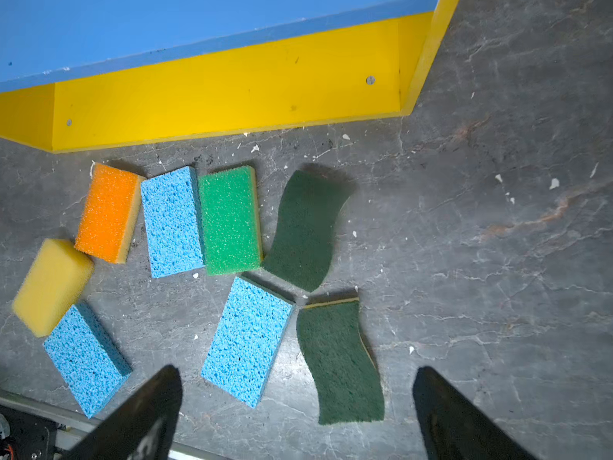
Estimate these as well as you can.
### Which is farther from the tips of the gripper's fingers, the orange sponge at pixel (113,199) or the yellow bottom board at pixel (292,82)?
orange sponge

### Which object has the smaller distance to the gripper's fingertips, the blue board at pixel (18,42) or the thick yellow foam sponge at pixel (62,268)?
blue board

### quick one: does the light blue sponge at pixel (90,362) move right or left to get to the yellow bottom board at pixel (292,82)?
right

### Hey, in this wrist-cam shot, is the light blue sponge at pixel (90,362) down or up from the thick yellow foam sponge at pixel (62,268)?
down

